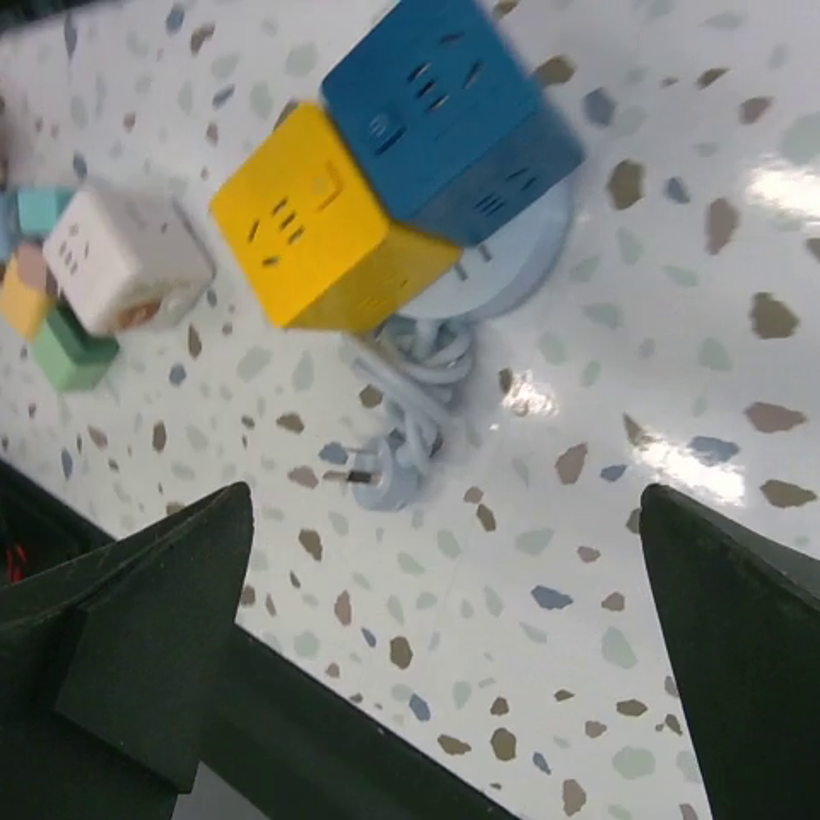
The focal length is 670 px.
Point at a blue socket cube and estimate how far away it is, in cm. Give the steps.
Pixel: (455, 135)
Endpoints: (368, 174), (520, 63)
Size in the image = sqrt((520 - 368)^2 + (174 - 63)^2) = 188 px
Real size ≈ 5.7 cm
Distance from the camera = focal length * real size / size in the image = 670 * 5.7 / 188 = 20.3 cm
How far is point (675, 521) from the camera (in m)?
0.129
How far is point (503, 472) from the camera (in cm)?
31.7
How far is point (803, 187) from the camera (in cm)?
24.2
